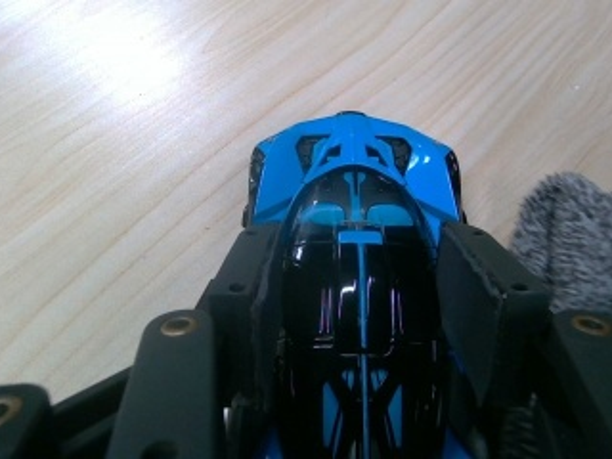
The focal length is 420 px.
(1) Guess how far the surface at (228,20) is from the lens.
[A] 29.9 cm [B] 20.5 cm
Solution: B
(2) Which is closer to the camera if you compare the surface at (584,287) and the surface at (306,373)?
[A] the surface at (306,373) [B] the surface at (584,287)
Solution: A
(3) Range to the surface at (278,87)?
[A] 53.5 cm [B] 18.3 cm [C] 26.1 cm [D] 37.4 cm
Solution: B
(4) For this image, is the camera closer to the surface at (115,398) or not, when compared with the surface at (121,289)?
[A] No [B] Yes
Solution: B
